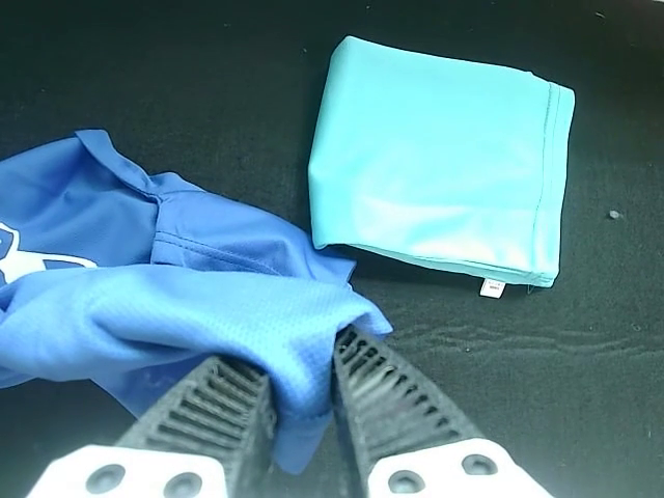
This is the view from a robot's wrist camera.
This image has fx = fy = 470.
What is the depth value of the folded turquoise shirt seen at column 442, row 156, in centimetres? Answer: 31.0 cm
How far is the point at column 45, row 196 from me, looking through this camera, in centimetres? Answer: 27.7 cm
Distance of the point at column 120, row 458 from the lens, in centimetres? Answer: 7.5 cm
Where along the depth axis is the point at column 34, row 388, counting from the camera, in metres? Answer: 0.266 m
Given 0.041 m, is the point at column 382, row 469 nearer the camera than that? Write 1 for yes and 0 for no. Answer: 0
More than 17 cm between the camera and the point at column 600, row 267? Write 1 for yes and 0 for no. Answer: 1
